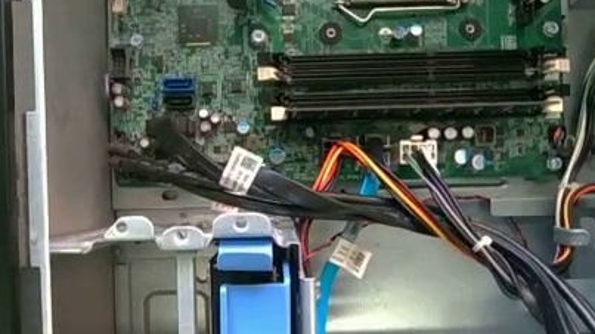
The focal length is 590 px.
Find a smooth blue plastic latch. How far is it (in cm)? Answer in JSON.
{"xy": [253, 309], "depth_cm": 17.6}
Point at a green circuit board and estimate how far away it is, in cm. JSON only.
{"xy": [174, 25], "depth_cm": 31.7}
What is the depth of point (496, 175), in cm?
31.7
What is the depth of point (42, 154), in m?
0.167
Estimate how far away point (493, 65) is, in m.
0.308
